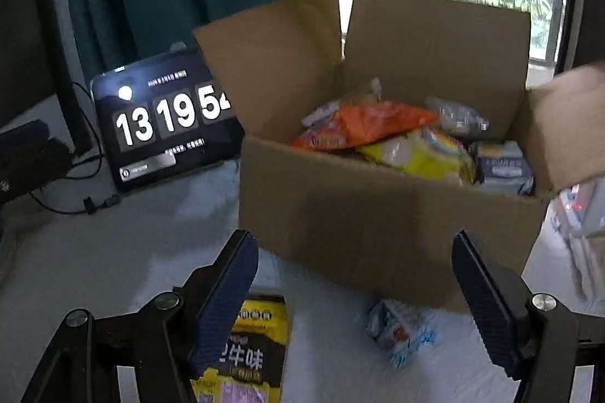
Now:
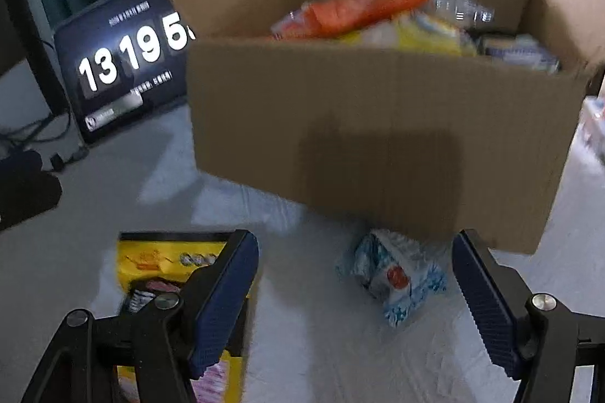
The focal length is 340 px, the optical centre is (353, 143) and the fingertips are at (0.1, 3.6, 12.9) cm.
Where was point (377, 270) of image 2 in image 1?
[385, 328]
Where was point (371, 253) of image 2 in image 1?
[381, 316]
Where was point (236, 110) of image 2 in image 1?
[280, 201]
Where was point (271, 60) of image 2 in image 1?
[311, 168]
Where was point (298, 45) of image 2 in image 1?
[335, 160]
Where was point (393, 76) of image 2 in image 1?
[405, 190]
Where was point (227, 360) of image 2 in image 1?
[267, 391]
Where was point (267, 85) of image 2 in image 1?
[310, 187]
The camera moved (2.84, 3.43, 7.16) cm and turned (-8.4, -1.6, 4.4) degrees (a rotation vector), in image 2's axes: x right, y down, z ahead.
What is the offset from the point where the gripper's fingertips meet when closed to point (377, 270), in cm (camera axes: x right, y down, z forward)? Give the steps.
Match in image 1: (385, 328)
Lens distortion: too large to triangulate
Depth by eye ≈ 18.7 cm
Right of the camera ≈ 1.4 cm
Down from the camera ≈ 7.3 cm
From the fingertips = (right, down, depth) − fingertips = (1.4, 7.3, 18.7) − (0.1, 3.6, 12.9) = (1.3, 3.7, 5.8) cm
Would the fingertips close on that exact spot? no
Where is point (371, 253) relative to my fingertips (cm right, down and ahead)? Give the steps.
Match in image 1: (381, 316)
Lens distortion: too large to triangulate
Depth by eye ≈ 19.9 cm
Right of the camera ≈ 1.1 cm
Down from the camera ≈ 6.7 cm
From the fingertips = (right, down, depth) − fingertips = (1.1, 6.7, 19.9) − (0.1, 3.6, 12.9) = (1.0, 3.1, 7.0) cm
Would the fingertips close on that exact spot? no
